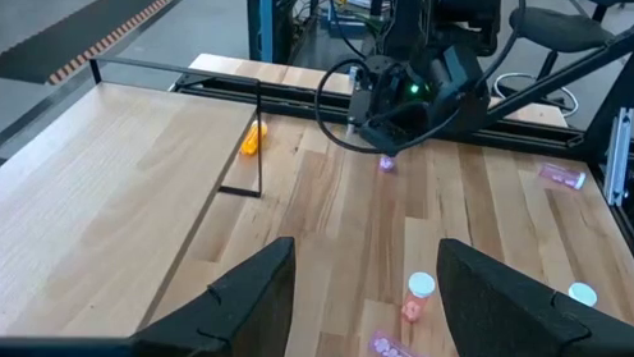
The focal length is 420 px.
Relative to the camera, the surface at [324, 53] sits at a depth of 2570 millimetres.
The camera sees the surface at [446, 346] at a depth of 437 millimetres.
The image puts the surface at [63, 312] at a depth of 288 millimetres.
The surface at [409, 246] lies at roughly 539 millimetres from the camera.
From the viewpoint of this photo, the surface at [442, 137] is 724 millimetres away.
Relative to the camera, the surface at [395, 210] sits at a depth of 587 millimetres.
